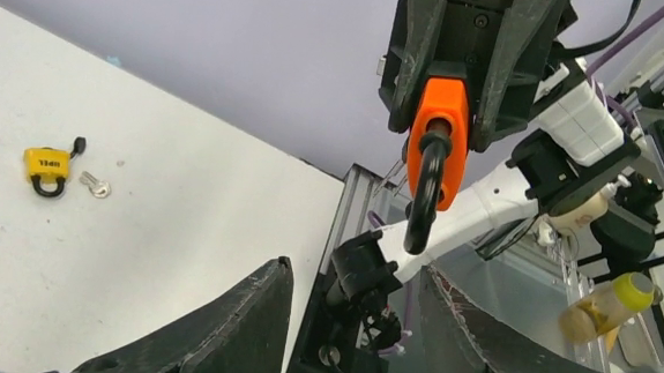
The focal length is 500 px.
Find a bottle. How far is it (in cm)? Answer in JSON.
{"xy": [623, 298], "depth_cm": 83.9}
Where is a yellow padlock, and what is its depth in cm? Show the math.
Pixel: (47, 162)
Opposite edges: (53, 147), (63, 190)
Size in the image = sqrt((63 - 53)**2 + (190 - 147)**2) = 44 px
Real size ~ 5.5 cm
Distance from the camera = focal length * real size / size in the image = 500 * 5.5 / 44 = 62.5 cm
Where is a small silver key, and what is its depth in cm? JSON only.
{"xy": [98, 186], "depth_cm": 65.7}
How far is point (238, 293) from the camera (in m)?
0.113
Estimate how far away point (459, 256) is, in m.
0.929
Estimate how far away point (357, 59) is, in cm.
78.8
